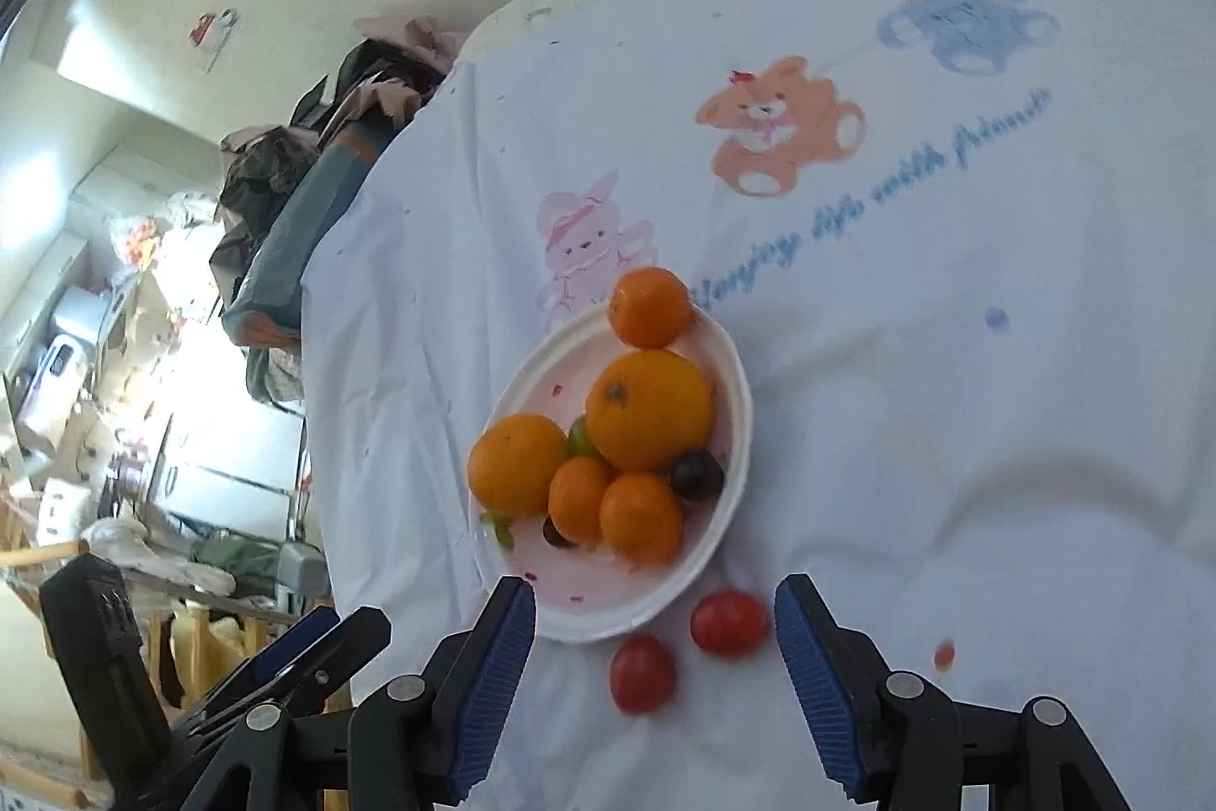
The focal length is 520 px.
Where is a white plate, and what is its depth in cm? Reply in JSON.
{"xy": [591, 595], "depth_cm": 27.0}
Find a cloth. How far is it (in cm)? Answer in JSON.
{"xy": [1026, 284], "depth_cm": 16.9}
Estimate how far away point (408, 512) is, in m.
0.377
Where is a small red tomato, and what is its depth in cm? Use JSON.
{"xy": [642, 664], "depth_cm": 22.5}
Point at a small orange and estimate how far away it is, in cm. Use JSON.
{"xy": [638, 512], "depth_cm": 23.2}
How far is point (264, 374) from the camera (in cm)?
76.9
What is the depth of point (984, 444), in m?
0.171
